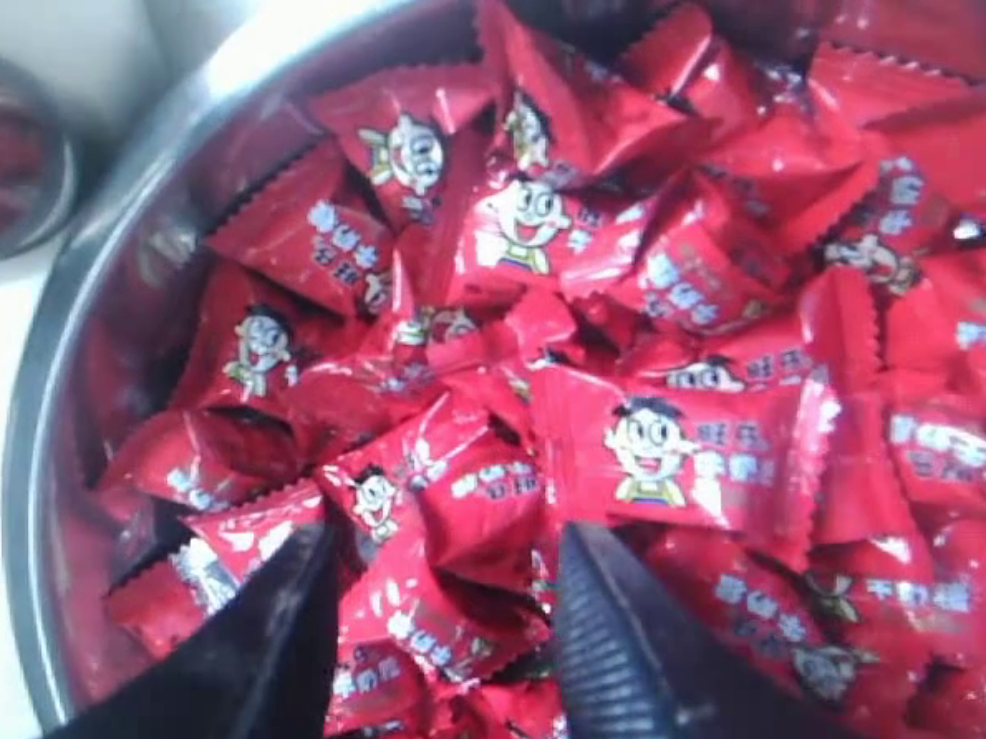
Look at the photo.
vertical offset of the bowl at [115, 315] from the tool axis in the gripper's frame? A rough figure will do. 3 cm up
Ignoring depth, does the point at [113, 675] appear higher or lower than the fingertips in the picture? lower
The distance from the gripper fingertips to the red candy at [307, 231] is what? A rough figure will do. 6 cm
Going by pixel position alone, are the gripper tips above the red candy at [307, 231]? no
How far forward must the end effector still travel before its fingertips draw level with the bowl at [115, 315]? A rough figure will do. 4 cm
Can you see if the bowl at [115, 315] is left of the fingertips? yes
